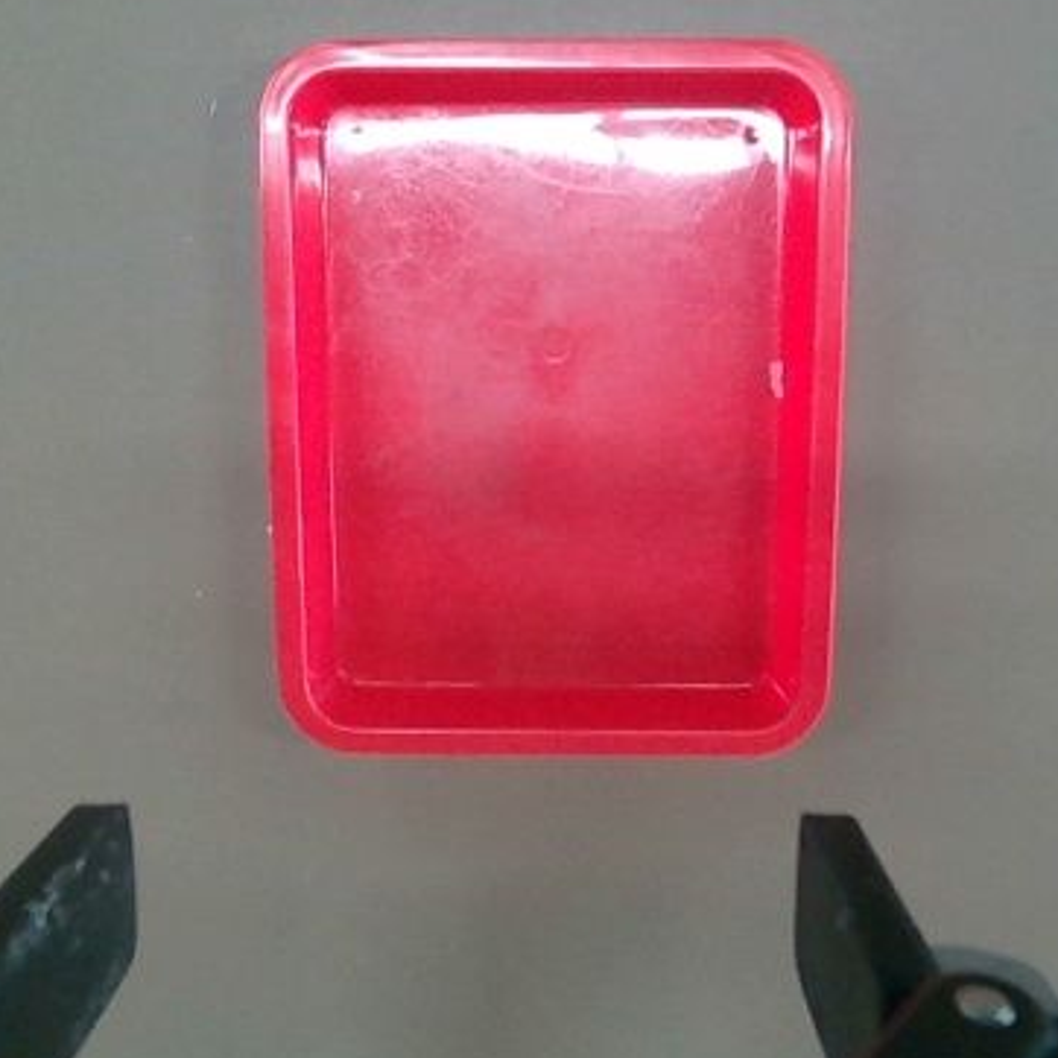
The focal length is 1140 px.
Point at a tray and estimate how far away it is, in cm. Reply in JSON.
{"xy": [559, 258], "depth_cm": 54.0}
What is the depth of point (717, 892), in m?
0.588
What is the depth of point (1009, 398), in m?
0.548
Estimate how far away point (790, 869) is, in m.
0.586
